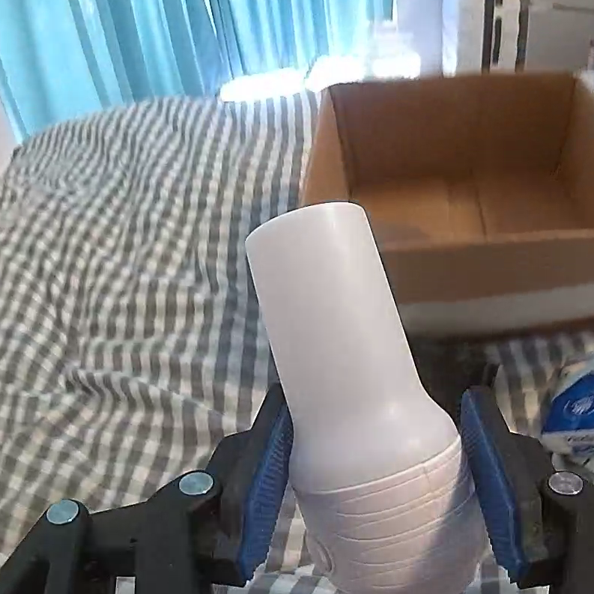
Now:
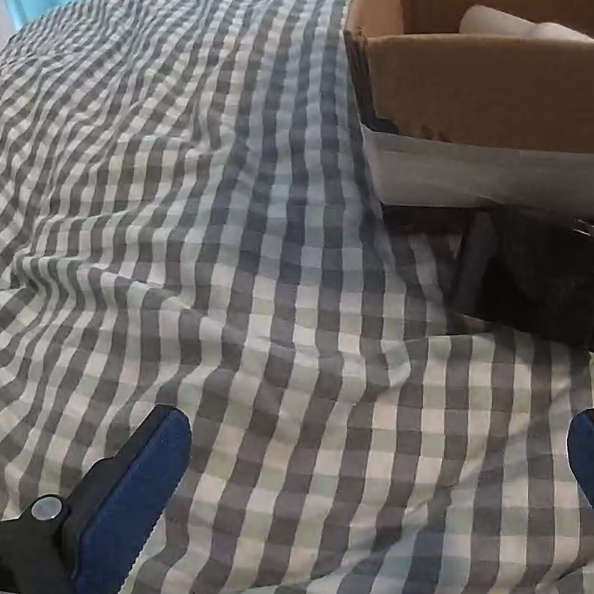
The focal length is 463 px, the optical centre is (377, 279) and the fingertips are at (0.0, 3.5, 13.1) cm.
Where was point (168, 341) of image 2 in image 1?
[202, 432]
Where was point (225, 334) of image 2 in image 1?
[238, 426]
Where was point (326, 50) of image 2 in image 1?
[290, 202]
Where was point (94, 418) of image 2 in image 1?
[153, 480]
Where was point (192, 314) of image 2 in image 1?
[215, 414]
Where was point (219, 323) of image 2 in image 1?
[233, 419]
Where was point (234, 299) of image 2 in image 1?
[240, 404]
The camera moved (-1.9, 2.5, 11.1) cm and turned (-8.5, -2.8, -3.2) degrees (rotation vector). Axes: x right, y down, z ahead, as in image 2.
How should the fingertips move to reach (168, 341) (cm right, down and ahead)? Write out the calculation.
Same point in image 1: (202, 432)
Lens distortion: too large to triangulate
Depth ~ 16.6 cm
Right of the camera ~ -8.1 cm
Down from the camera ~ 2.4 cm
Offset = (right, down, depth) - fingertips = (-8.1, 2.4, 16.6) - (0.0, 3.5, 13.1) = (-8.1, -1.1, 3.5) cm
Is that point where the fingertips would close? no
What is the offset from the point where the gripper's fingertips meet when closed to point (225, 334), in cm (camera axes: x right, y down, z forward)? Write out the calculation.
Same point in image 1: (238, 426)
Lens distortion: too large to triangulate
Depth ~ 16.4 cm
Right of the camera ~ -5.6 cm
Down from the camera ~ 2.0 cm
Offset = (right, down, depth) - fingertips = (-5.6, 2.0, 16.4) - (0.0, 3.5, 13.1) = (-5.6, -1.5, 3.3) cm
Is that point where the fingertips would close? no
